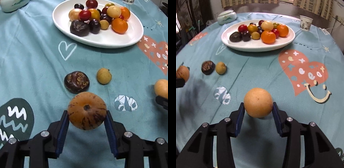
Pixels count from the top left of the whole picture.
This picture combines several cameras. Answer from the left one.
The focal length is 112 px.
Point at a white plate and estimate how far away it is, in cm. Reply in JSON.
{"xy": [122, 40], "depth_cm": 25.7}
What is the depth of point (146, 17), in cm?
34.5
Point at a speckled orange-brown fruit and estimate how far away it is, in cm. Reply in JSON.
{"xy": [87, 110], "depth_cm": 10.5}
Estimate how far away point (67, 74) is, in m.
0.19
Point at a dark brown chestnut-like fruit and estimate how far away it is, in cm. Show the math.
Pixel: (76, 82)
Opposite edges: (65, 86), (88, 78)
Span in pixels = √((88 - 65)² + (86 - 78)²) = 24 px
Actual span ≈ 4.2 cm
Distance from the camera = focal length · actual span / span in pixels = 112 · 4.2 / 24 = 19.6 cm
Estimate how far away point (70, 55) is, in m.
0.23
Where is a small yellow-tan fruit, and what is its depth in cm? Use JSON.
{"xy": [103, 75], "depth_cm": 19.3}
